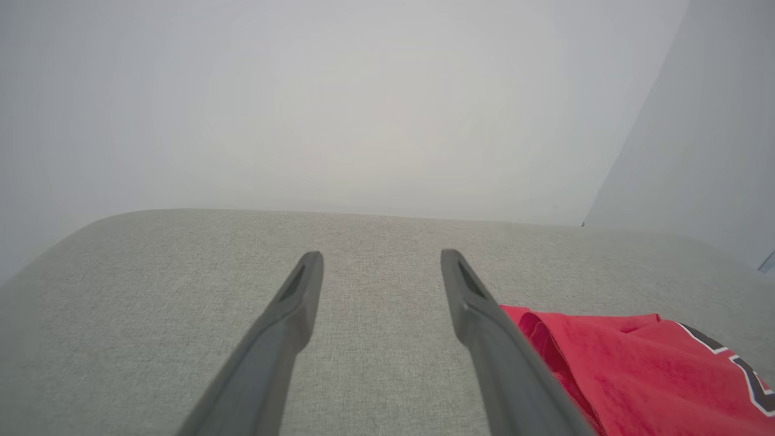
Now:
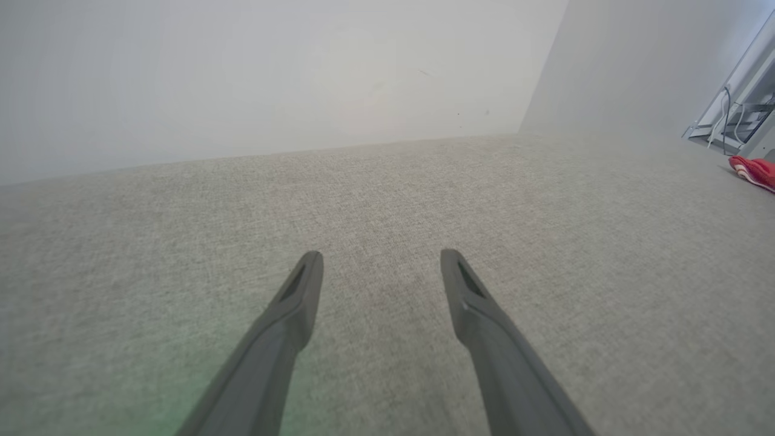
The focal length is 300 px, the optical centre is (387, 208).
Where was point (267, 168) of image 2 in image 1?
[418, 221]
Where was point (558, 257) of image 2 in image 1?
[550, 284]
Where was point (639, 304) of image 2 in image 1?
[579, 308]
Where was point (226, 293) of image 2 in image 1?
[413, 263]
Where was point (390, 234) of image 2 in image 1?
[474, 259]
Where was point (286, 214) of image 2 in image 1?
[430, 243]
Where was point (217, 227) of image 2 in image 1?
[404, 242]
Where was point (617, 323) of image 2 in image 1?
[564, 309]
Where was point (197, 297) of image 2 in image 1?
[404, 262]
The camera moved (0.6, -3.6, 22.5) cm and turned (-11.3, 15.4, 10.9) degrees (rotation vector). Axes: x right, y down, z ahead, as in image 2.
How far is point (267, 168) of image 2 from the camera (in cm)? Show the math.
Same point in image 1: (418, 221)
Lens distortion: small
Without the rotation = (418, 221) rotated by (11.3, -15.4, -10.9) degrees = (333, 163)
Shift in x = 333 - 267 = 66 px
Pixels from centre = 333 - 387 = -54 px
Depth = (focal length * move right - pixels from centre * move ahead) / shift = (300 * 0.6 - (-54) * 22.5) / 66 = (180 - (-1215)) / 66 = 1395 / 66 = 21.1 cm
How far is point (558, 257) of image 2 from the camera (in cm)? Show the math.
Same point in image 1: (550, 284)
Lens distortion: small
Without the rotation = (550, 284) rotated by (11.3, -15.4, -10.9) degrees = (460, 198)
Shift in x = 460 - 558 = -98 px
Pixels from centre = 460 - 387 = 73 px
Depth = (focal length * move right - pixels from centre * move ahead) / shift = (300 * 0.6 - 73 * 22.5) / (-98) = (180 - 1642.5) / (-98) = -1462.5 / (-98) = 14.9 cm
